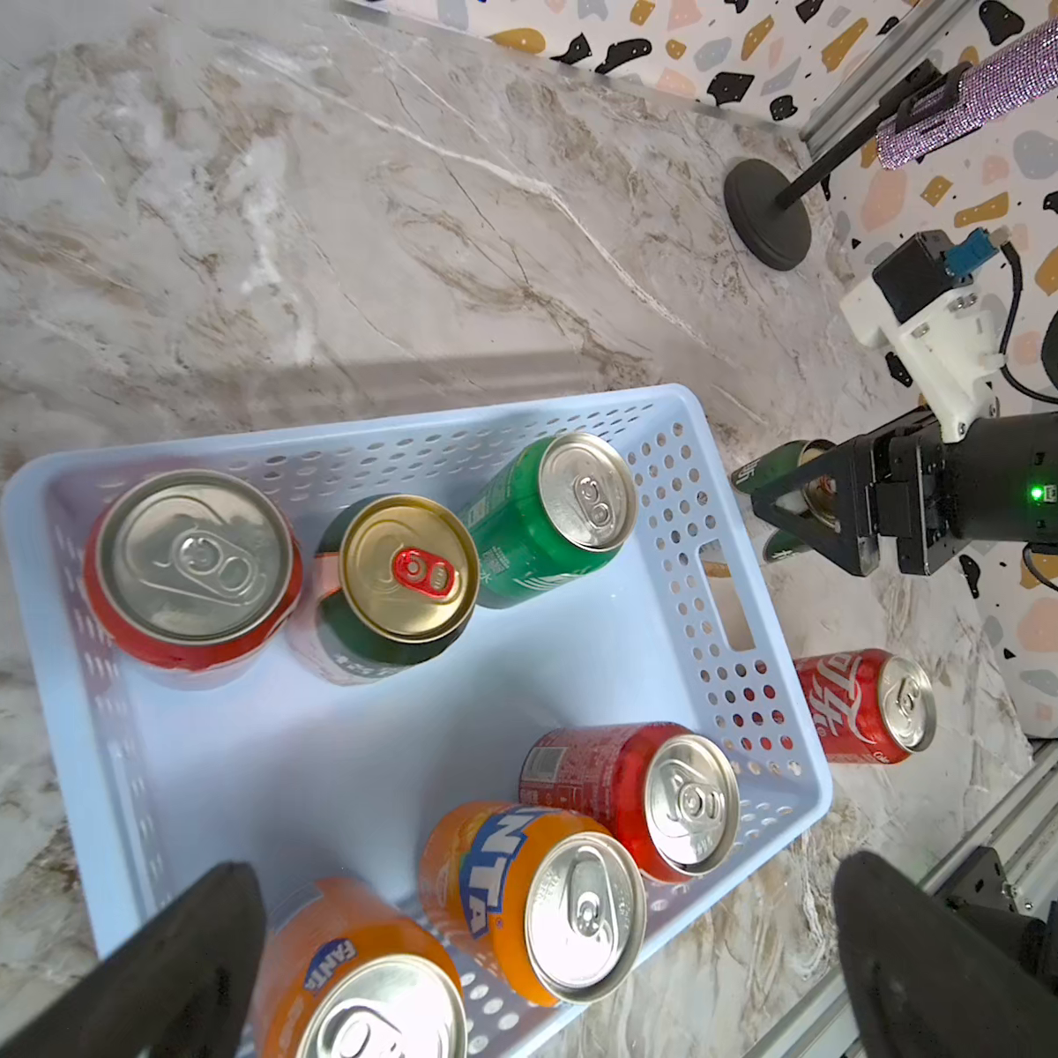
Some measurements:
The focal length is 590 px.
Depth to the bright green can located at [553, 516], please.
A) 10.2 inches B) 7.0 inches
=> A
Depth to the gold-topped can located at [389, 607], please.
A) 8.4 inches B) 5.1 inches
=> A
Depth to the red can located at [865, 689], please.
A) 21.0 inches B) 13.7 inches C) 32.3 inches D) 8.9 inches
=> B
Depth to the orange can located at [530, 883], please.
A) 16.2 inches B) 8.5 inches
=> B
